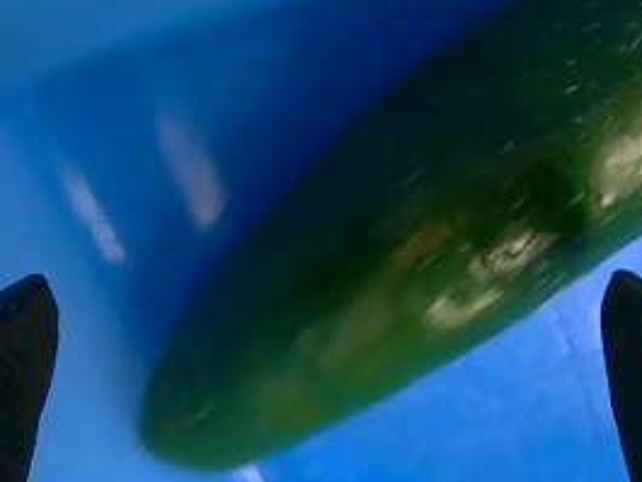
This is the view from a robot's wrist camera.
1. What's the depth to the cucumber at column 524, row 175?
14.6 centimetres
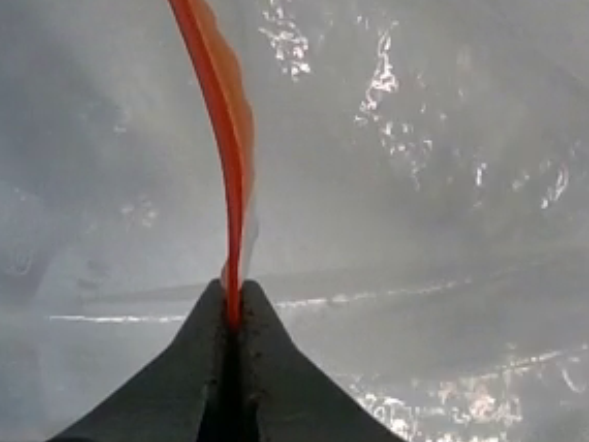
2. What's the depth to the surface at column 215, row 40?
29.5 centimetres
